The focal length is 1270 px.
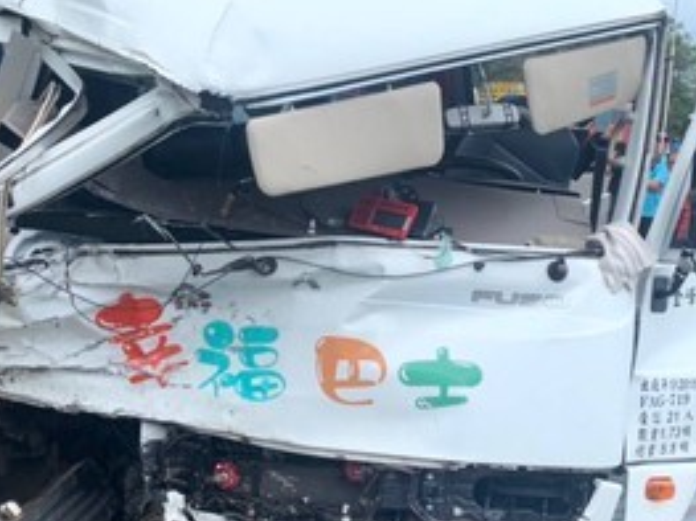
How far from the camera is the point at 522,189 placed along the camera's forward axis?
201 inches

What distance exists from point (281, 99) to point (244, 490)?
126cm

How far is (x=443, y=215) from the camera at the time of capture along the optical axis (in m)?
4.75

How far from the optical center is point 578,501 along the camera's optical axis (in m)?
3.93

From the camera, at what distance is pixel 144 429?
3939 mm

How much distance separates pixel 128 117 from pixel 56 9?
507 mm

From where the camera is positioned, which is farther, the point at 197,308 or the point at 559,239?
the point at 559,239

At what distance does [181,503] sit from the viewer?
3.91 metres

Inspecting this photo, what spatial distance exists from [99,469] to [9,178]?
3.67 ft

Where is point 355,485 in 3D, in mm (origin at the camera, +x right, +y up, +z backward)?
(23, -681, -3836)

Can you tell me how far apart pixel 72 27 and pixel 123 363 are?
1.04 metres

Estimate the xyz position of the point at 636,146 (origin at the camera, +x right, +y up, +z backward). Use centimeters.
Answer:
(96, 38, -429)

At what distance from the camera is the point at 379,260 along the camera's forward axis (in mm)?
3715

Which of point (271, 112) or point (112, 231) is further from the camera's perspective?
point (112, 231)

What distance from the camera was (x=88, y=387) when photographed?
400cm

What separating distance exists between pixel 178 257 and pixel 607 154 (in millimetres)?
1777

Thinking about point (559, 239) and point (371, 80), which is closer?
point (371, 80)

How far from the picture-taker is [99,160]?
3591 mm

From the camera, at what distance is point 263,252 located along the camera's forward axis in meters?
3.77

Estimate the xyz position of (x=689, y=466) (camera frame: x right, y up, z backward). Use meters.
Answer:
(1.10, -0.67, -4.12)

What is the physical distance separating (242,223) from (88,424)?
89cm
